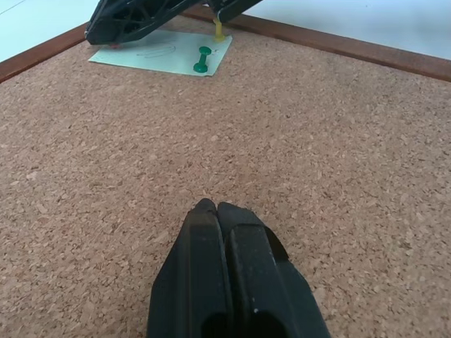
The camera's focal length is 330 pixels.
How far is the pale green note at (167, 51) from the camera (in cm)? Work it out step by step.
Physical size: about 7.6 cm
Edges: (102, 47), (224, 56)
Apparent size = sqrt((224 - 102)^2 + (56 - 47)^2) = 122 px
Distance from the camera = focal length * physical size / apparent size = 330 * 7.6 / 122 = 20.6 cm
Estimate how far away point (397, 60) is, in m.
0.173
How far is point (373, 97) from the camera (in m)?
0.152
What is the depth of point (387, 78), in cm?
16.4
